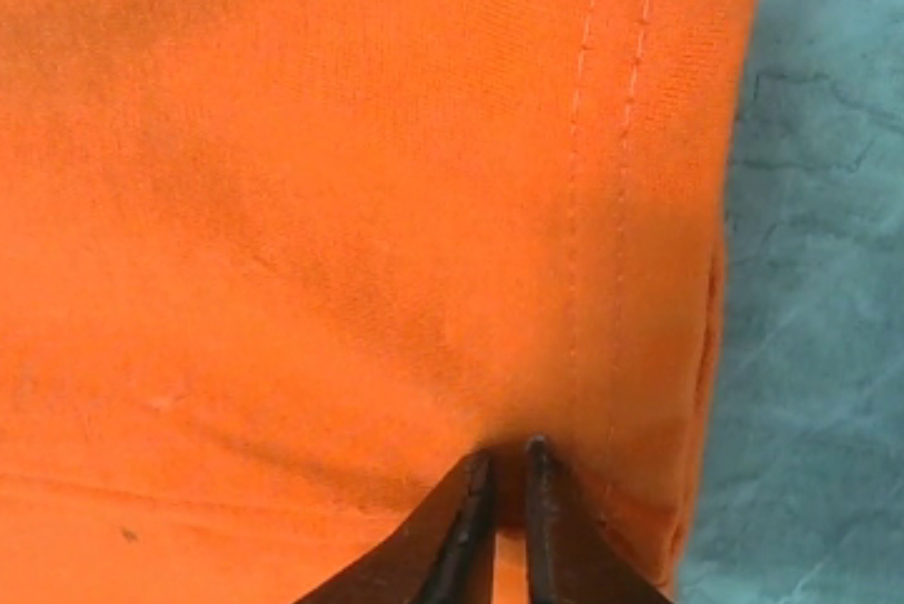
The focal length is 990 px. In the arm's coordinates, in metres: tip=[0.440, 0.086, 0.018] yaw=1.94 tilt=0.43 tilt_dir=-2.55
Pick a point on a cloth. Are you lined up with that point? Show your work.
Cloth: pixel (176, 209)
Spot straight below the gripper: (508, 478)
Offset right in the picture ≈ -0.045 m
Offset up in the picture ≈ 0.042 m
Picture right, in the arm's axes = (cos(yaw), sin(yaw)) = (cos(1.94), sin(1.94)) = (-0.361, 0.933)
Picture up, in the arm's axes = (-sin(yaw), cos(yaw)) = (-0.933, -0.361)
Move = offset right * picture right + offset up * picture up = -0.045 * (-0.361, 0.933) + 0.042 * (-0.933, -0.361) = (-0.023, -0.057) m
Goal = tip + move = (0.440, 0.086) + (-0.023, -0.057) = (0.417, 0.029) m
Distance to move = sqrt((-0.023)^2 + (-0.057)^2) = 0.061 m
Lined up (within 0.02 m)? 0.061 >= 0.02, so no
